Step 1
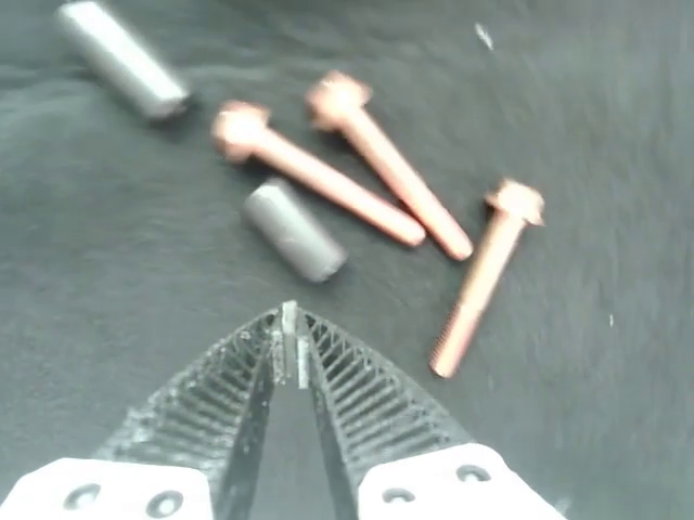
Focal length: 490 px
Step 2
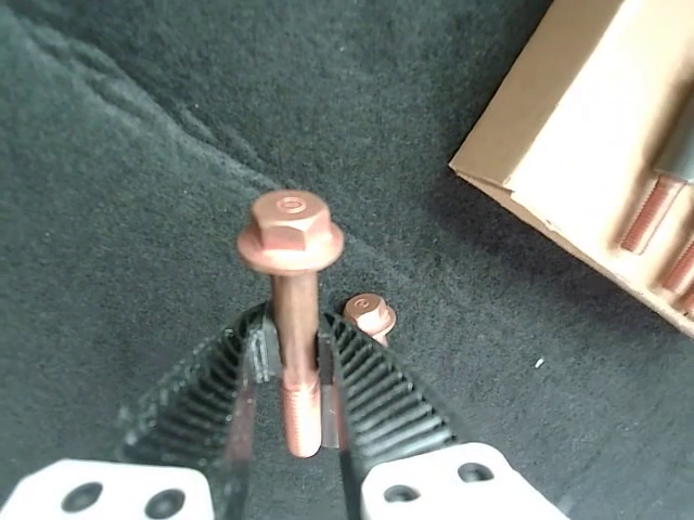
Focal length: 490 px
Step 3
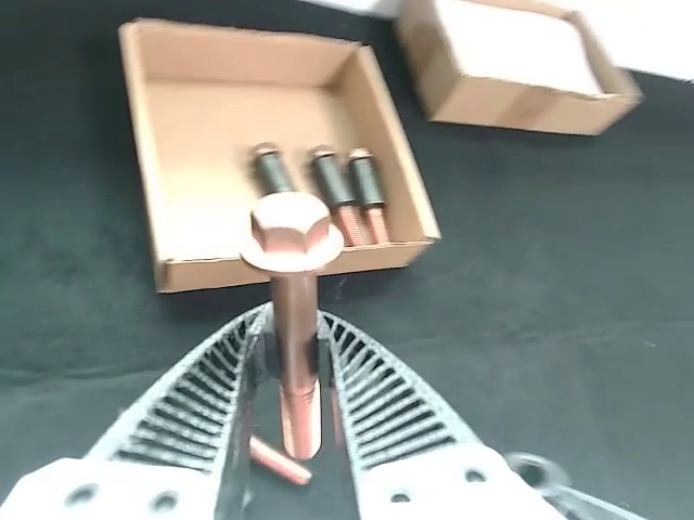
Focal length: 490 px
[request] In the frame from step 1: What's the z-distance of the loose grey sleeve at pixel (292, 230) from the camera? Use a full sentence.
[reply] From where the picture was taken, the loose grey sleeve at pixel (292, 230) is about 0.155 meters away.
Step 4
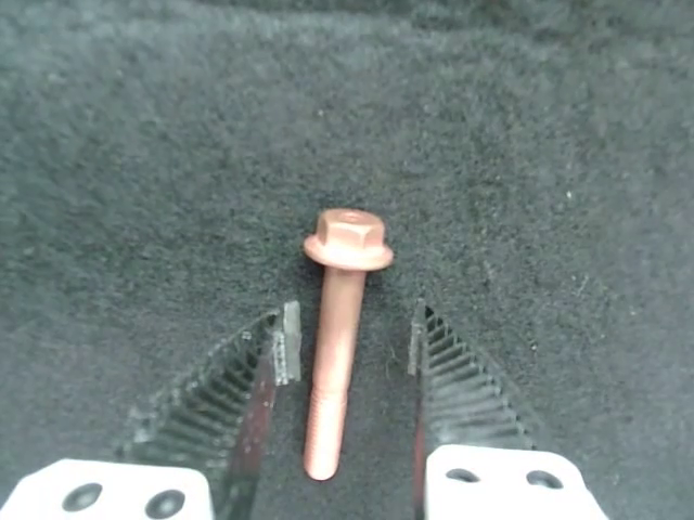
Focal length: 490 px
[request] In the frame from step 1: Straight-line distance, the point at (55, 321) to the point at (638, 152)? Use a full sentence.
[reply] The segment joining the point at (55, 321) and the point at (638, 152) has a length of 0.208 meters.
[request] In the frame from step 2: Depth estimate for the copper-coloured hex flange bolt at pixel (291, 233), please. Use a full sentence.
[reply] Seen from the camera, the copper-coloured hex flange bolt at pixel (291, 233) lies at a depth of 0.099 meters.
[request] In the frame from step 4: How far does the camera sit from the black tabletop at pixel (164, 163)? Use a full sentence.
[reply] In camera coordinates, the black tabletop at pixel (164, 163) has a depth of 0.123 meters.
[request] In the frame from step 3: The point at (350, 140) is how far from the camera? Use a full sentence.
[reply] The estimated depth of the point at (350, 140) from the camera is 0.312 meters.
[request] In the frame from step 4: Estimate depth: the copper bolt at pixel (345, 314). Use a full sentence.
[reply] Relative to the camera, the copper bolt at pixel (345, 314) sits at a depth of 0.125 meters.
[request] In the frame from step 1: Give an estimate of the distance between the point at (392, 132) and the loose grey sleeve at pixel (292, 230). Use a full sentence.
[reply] The direct distance between the point at (392, 132) and the loose grey sleeve at pixel (292, 230) works out to 0.045 meters.
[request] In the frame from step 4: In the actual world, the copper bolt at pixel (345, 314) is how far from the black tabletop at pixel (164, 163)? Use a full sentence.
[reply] The segment joining the copper bolt at pixel (345, 314) and the black tabletop at pixel (164, 163) has a length of 0.059 meters.
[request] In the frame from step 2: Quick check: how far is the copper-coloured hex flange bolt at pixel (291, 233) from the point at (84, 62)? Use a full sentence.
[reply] Measured in 3D, the distance from the copper-coloured hex flange bolt at pixel (291, 233) to the point at (84, 62) is 0.087 meters.
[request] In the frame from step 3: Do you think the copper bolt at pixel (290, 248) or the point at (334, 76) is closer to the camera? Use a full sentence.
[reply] Out of the copper bolt at pixel (290, 248) and the point at (334, 76), closest to the camera is the copper bolt at pixel (290, 248).
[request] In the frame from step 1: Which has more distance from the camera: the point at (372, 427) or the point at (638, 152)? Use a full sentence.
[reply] Of the point at (638, 152) and the point at (372, 427), the more remote from the camera is the point at (638, 152).
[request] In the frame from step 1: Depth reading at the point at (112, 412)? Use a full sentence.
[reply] The distance from the camera to the point at (112, 412) comes out to 0.177 meters.
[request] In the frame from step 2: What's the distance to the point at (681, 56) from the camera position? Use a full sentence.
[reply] The point at (681, 56) is at a depth of 0.140 meters.
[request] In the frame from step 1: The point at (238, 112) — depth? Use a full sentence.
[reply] Measured from the camera, the point at (238, 112) is 0.152 meters away.
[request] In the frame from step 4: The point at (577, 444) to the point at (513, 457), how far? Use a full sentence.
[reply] The distance separating the point at (577, 444) and the point at (513, 457) is roughly 0.097 meters.
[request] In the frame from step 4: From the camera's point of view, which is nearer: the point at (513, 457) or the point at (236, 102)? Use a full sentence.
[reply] From the camera's viewpoint, the closer of the point at (513, 457) and the point at (236, 102) is the point at (513, 457).
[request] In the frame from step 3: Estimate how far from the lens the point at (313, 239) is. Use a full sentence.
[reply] From where the picture was taken, the point at (313, 239) is about 0.101 meters away.
